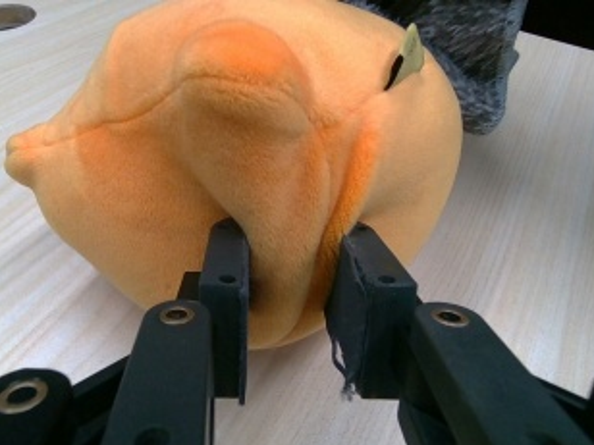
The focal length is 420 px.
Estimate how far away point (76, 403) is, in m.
0.06
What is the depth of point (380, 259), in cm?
8.2
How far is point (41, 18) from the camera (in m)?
0.33
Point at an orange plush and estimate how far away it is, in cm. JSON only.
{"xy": [234, 118], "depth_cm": 7.7}
